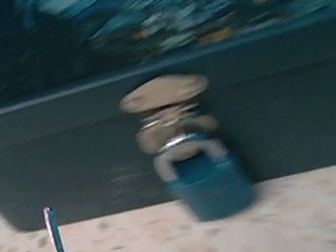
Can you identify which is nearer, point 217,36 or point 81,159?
point 217,36

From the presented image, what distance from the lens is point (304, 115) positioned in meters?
0.172

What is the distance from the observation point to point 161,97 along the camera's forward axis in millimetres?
154

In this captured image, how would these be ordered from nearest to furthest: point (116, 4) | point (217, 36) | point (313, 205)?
point (217, 36), point (116, 4), point (313, 205)

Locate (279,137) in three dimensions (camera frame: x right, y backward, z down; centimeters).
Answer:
(3.6, -18.0, 0.4)

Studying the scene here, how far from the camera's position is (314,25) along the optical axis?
14.2 centimetres

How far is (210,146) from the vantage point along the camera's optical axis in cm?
17.0

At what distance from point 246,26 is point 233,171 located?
5.3 cm

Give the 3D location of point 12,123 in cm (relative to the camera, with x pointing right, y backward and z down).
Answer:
(-4.8, -15.5, -0.1)

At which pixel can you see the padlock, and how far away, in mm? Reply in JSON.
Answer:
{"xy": [205, 183], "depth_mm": 173}

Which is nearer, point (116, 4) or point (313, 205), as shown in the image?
point (116, 4)

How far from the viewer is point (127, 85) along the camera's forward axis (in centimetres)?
15.0

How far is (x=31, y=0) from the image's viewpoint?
0.596 feet

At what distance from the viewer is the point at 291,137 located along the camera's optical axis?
181mm

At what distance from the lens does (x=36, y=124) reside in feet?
0.519

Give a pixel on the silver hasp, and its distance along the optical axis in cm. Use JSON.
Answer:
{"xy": [171, 100], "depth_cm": 15.5}

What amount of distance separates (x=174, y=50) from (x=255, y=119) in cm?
3.9

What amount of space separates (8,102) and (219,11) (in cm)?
6.7

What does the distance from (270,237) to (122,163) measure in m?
0.058
